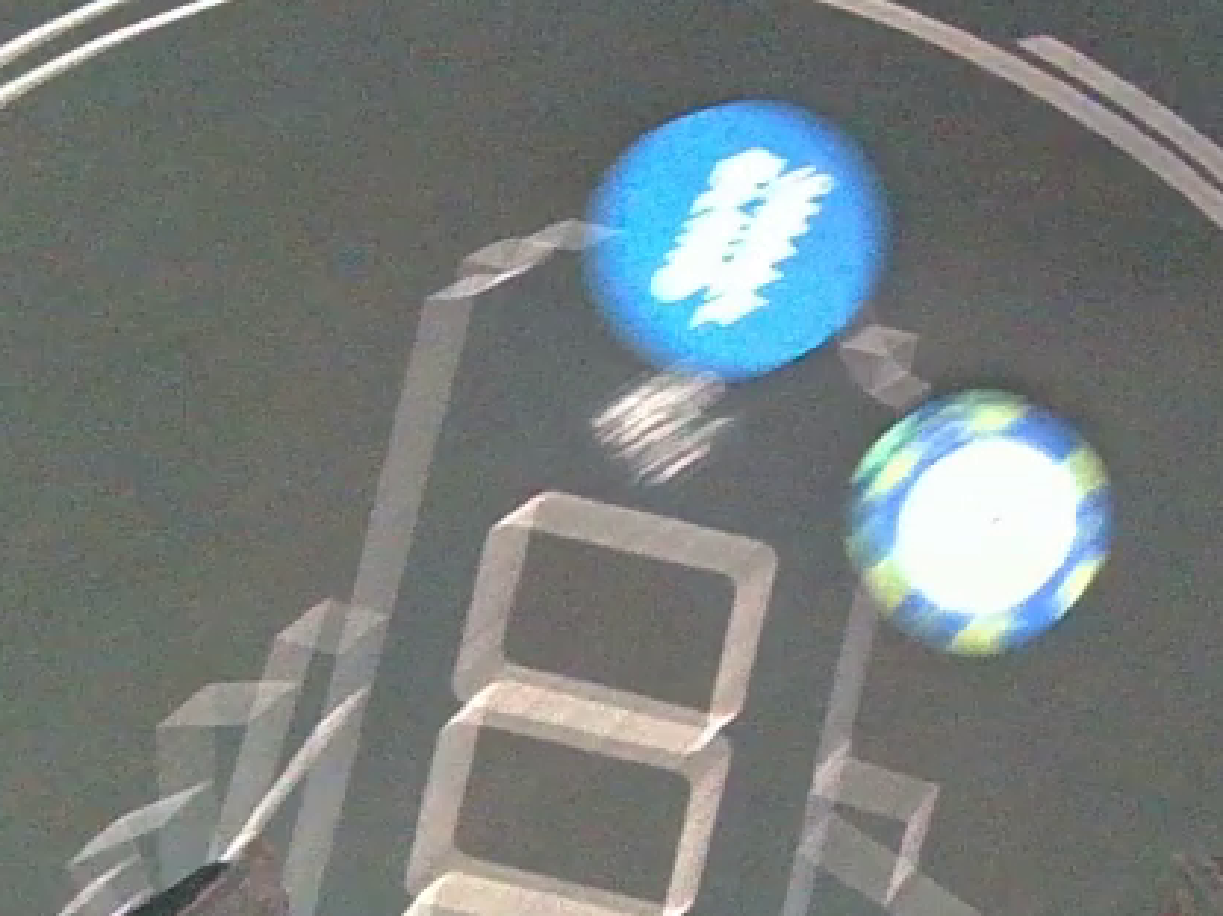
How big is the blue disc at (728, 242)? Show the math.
Real span ≈ 5.6 cm
Endpoints: (599, 307), (871, 172)
Span in pixels = sqrt((871 - 599)^2 + (307 - 172)^2) = 304 px
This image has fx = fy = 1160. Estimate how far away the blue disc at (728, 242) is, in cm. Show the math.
Distance = focal length * real span / span in pixels = 1160 * 5.6 / 304 = 21.4 cm
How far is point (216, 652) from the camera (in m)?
0.209
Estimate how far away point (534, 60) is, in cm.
21.6
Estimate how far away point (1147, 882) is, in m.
0.208
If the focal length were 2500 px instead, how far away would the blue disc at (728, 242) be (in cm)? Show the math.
Distance = focal length * real span / span in pixels = 2500 * 5.6 / 304 = 46.1 cm
